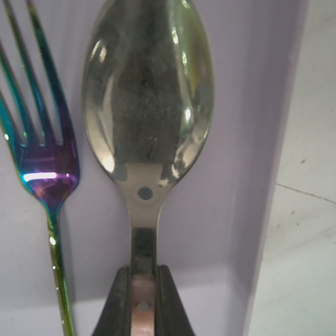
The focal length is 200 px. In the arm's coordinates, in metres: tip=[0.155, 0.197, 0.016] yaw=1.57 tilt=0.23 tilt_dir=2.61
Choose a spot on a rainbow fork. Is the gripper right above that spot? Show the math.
Rainbow fork: pixel (48, 170)
Where the gripper would land: (146, 277)
Offset right in the image ~ -0.038 m
Offset up in the image ~ 0.052 m
Image right, in the arm's axes = (cos(yaw), sin(yaw)) = (cos(1.57), sin(1.57)) = (0.001, 1.000)
Image up, in the arm's axes = (-sin(yaw), cos(yaw)) = (-1.000, 0.001)
Move = offset right * image right + offset up * image up = -0.038 * (0.001, 1.000) + 0.052 * (-1.000, 0.001) = (-0.052, -0.038) m
New position = tip + move = (0.155, 0.197) + (-0.052, -0.038) = (0.103, 0.159) m
Length of the move = sqrt((-0.052)**2 + (-0.038)**2) = 0.064 m
Lined up (within 0.02 m)? 0.064 >= 0.02, so no
